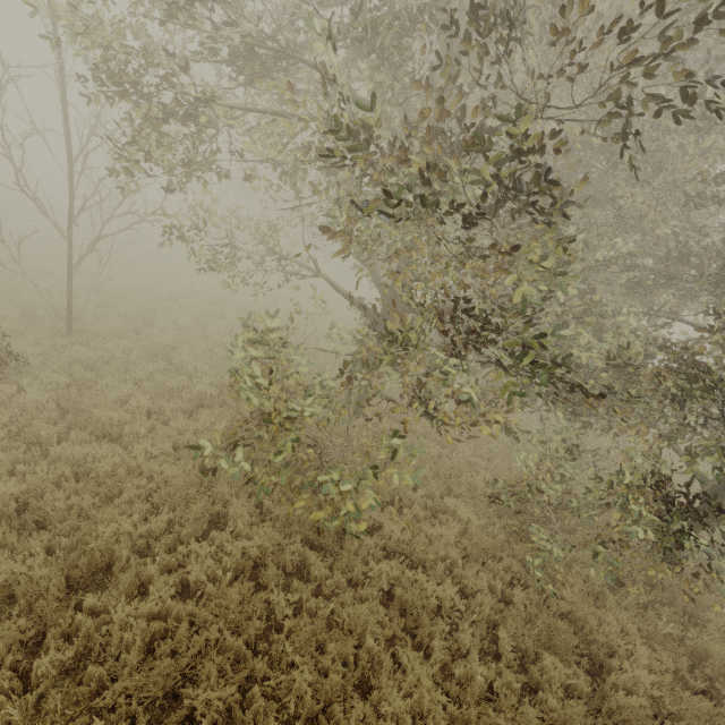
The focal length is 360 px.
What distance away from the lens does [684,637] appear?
6.08 meters

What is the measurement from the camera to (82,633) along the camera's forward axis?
4250 millimetres

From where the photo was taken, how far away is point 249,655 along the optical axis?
14.6 ft

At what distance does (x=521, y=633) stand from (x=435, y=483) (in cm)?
322

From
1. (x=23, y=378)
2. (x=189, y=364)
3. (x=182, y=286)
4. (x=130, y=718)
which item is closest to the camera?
(x=130, y=718)

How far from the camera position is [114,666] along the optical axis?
14.0 ft

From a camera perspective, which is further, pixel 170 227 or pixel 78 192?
pixel 78 192

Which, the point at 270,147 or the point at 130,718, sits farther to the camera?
the point at 270,147

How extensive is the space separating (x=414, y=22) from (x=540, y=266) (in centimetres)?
474

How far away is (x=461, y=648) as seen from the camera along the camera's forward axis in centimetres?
539

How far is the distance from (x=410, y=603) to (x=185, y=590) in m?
3.30

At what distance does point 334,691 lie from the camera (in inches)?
169

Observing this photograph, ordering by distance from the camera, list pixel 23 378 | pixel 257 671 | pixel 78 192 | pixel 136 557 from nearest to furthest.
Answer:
pixel 257 671 < pixel 136 557 < pixel 23 378 < pixel 78 192

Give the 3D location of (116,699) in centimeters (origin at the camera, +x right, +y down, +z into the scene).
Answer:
(-267, 366, 393)

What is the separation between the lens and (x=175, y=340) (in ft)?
39.3

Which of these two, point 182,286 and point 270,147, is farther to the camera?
point 182,286

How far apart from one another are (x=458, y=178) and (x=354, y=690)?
6.31 meters

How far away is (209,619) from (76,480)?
149 inches

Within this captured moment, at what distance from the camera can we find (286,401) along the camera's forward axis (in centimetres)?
494

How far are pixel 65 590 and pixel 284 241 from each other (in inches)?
910

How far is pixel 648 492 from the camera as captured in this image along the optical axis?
4453 mm

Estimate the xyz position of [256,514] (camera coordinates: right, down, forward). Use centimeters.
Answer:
(-193, 278, 661)

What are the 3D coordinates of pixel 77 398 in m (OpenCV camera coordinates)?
(-6.05, 0.76, 7.70)
